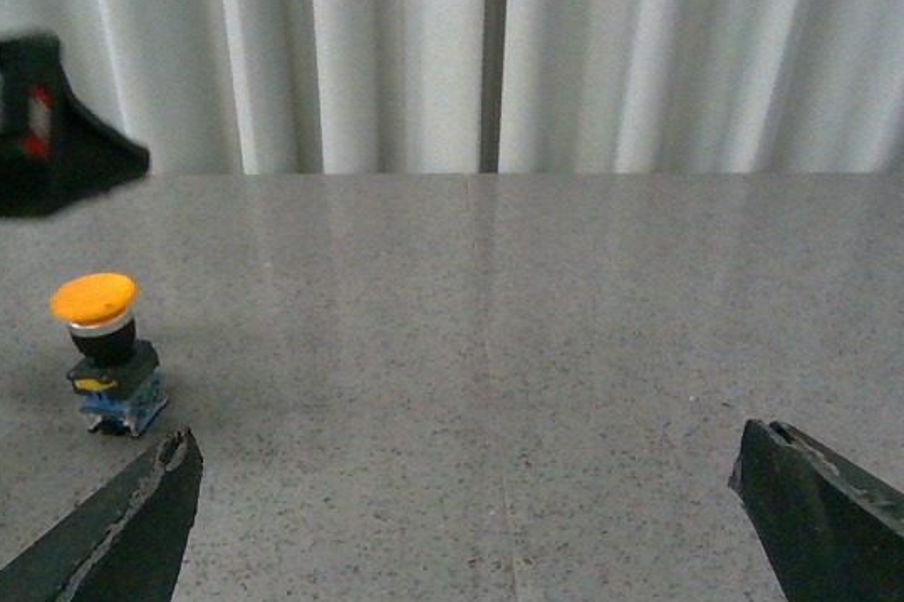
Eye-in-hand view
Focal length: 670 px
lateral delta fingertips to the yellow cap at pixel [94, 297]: left: 5.8 inches
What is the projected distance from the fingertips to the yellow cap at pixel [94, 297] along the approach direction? 7.6 inches
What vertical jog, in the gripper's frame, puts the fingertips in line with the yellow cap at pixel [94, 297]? down: 3.4 inches
